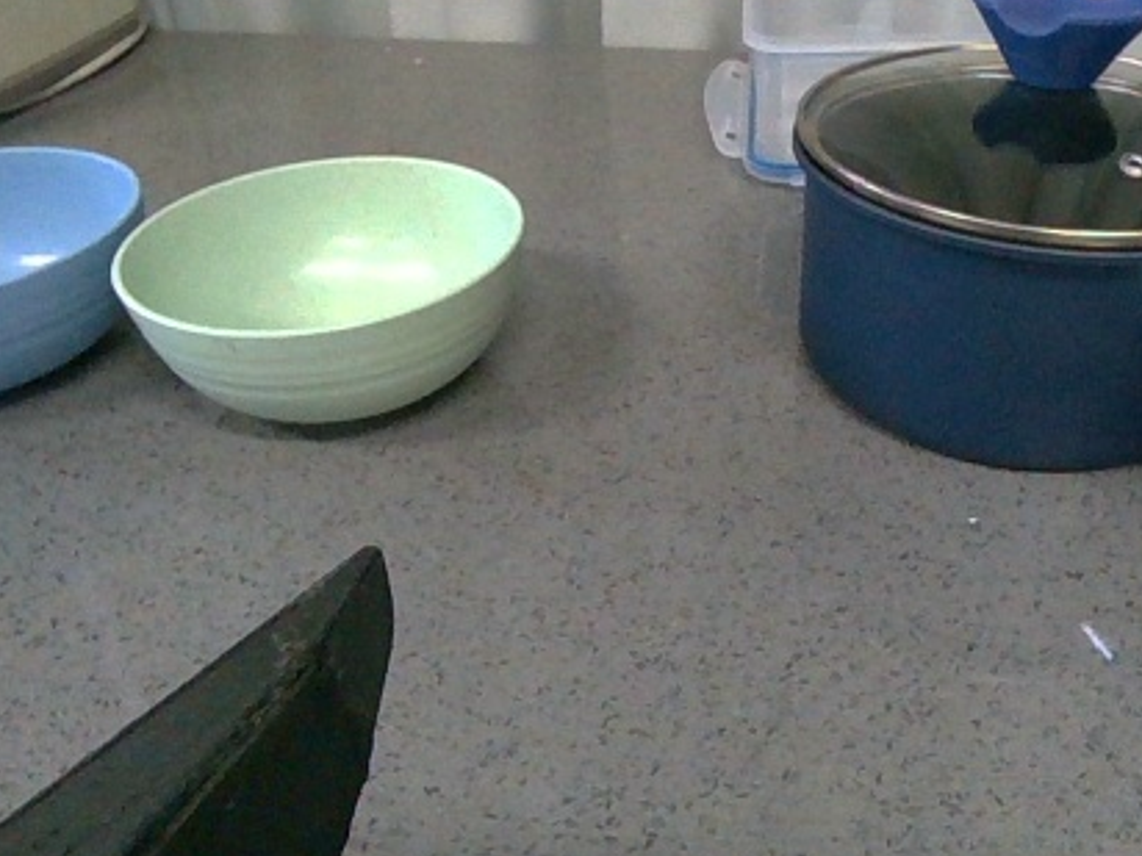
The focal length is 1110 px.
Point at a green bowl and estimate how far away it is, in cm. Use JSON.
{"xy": [317, 292], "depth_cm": 43.2}
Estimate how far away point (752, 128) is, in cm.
55.3
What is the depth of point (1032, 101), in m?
0.361
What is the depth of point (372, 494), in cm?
34.8
